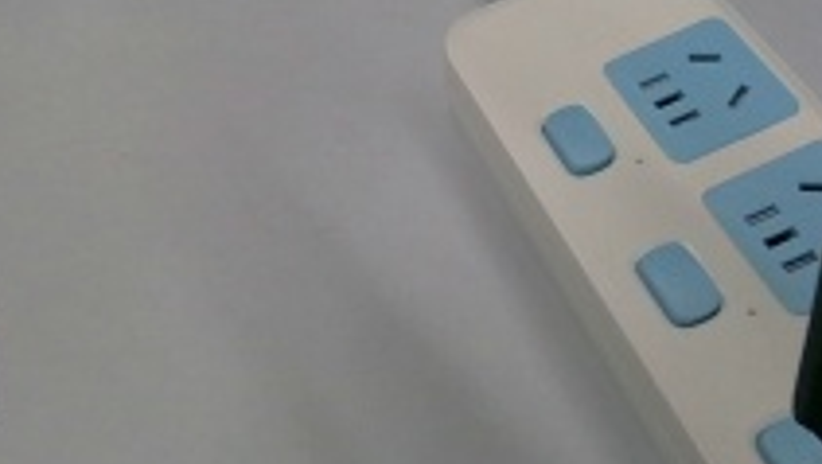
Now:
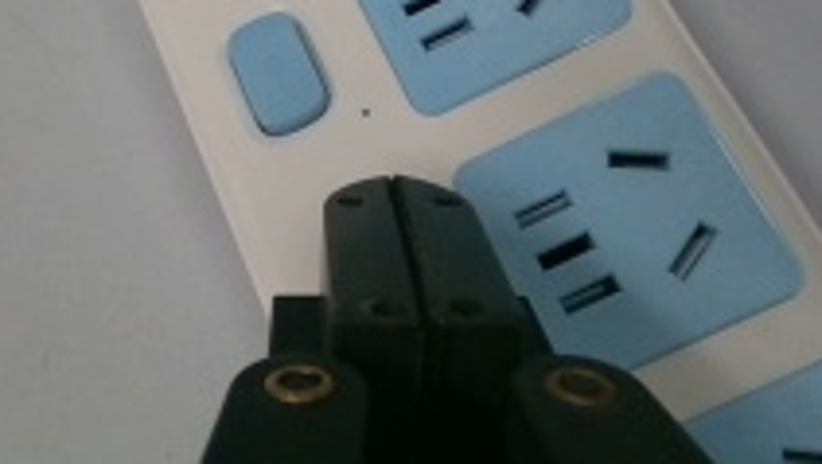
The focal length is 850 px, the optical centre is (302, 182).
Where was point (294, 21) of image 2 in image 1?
[584, 110]
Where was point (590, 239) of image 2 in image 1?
[795, 231]
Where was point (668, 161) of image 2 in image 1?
out of view
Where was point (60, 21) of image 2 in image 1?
[373, 125]
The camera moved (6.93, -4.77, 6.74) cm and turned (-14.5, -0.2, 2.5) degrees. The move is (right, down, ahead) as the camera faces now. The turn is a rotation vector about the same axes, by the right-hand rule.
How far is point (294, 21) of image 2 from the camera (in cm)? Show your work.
Same point in image 1: (584, 110)
Lens distortion: small
Without the rotation = (584, 110) rotated by (14.5, 0.2, -2.5) degrees = (595, -130)
Disparity in x = 595 - 294 = 301 px
Pixels from centre = 595 - 302 = 293 px
Depth = (focal length * move right - pixels from centre * move ahead) / disparity = (850 * 6.93 - 293 * 6.74) / 301 = (5890.5 - 1974.82) / 301 = 3915.68 / 301 = 13.0 cm
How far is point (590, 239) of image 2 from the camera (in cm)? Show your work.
Same point in image 1: (795, 231)
Lens distortion: small
Without the rotation = (795, 231) rotated by (14.5, 0.2, -2.5) degrees = (806, -9)
Disparity in y = -9 - 239 = -248 px
Pixels from centre = -9 - 182 = -191 px
Depth = (focal length * move down - pixels from centre * move ahead) / disparity = (850 * (-4.77) - (-191) * 6.74) / (-248) = (-4054.5 - (-1287.34)) / (-248) = -2767.16 / (-248) = 11.2 cm
